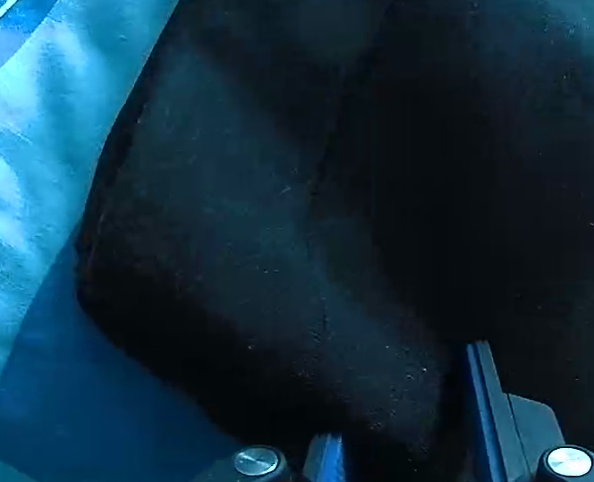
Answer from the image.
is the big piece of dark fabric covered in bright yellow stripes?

No, the dark item has no yellow stripes; it looks plain and nearly black.

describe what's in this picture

A large dark, fabric-like item lies on a bluish surface, with the gripper's two fingers visible at the bottom right.

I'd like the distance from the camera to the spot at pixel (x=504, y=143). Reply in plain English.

The spot at pixel (x=504, y=143) lies at roughly 116 mm from the camera.

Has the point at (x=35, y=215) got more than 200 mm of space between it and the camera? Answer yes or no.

no

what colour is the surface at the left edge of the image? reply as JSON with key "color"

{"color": "blue"}

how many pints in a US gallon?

8 pints

